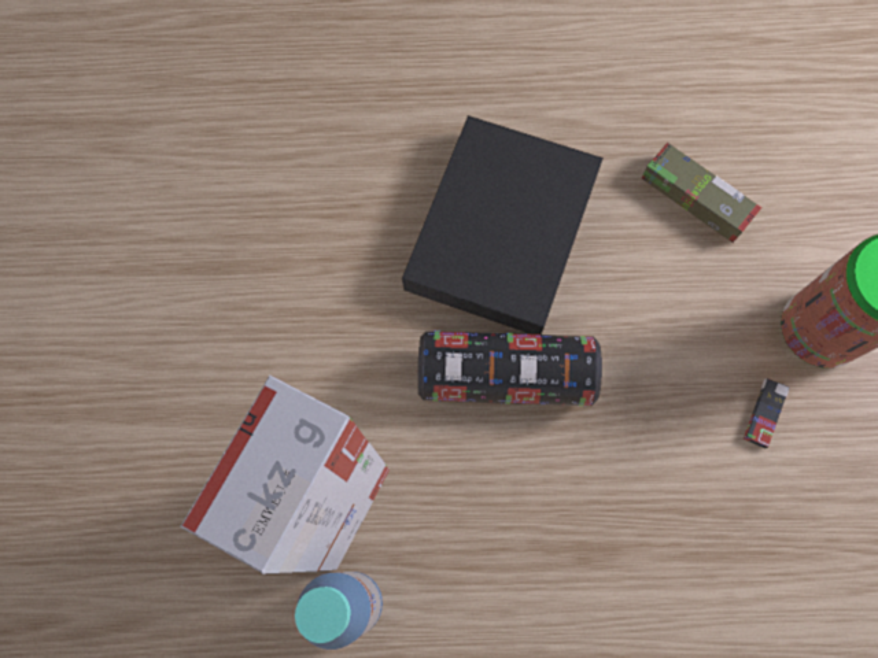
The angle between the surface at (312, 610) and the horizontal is 0 deg.
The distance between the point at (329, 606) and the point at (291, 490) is 4.5 inches.
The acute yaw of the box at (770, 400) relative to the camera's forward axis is 30 deg.
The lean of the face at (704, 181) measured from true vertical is 90 deg.
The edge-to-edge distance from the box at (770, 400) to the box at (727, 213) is 4.5 inches.
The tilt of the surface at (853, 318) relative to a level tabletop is 90 deg.
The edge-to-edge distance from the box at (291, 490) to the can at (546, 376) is 2.2 inches.
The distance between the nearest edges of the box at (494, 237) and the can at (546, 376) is 0.2 inches.
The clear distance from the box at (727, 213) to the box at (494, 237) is 1.4 inches.
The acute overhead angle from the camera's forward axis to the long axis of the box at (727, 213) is 45 deg.
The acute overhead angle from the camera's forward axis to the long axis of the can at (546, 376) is 83 deg.
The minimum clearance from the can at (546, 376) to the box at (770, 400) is 4.6 inches.
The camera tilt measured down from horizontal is 74 deg.
